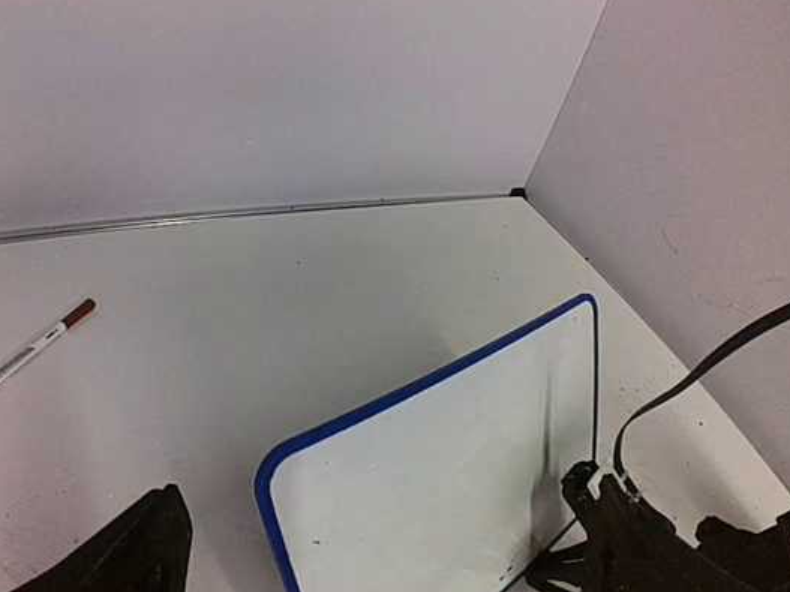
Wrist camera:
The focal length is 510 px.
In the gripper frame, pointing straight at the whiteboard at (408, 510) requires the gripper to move down.
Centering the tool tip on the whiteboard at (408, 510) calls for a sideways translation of 0.009 m right.
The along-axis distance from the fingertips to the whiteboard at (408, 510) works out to 0.110 m.
